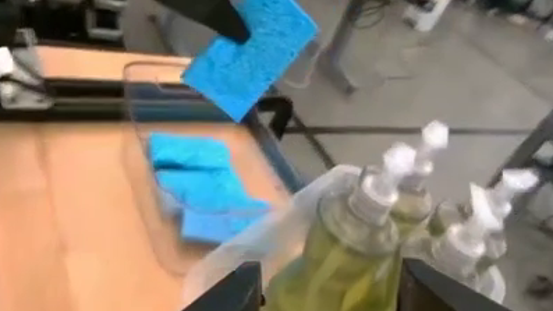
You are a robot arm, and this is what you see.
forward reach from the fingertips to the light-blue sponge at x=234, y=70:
30.1 cm
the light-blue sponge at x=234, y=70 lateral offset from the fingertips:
Left 5.2 cm
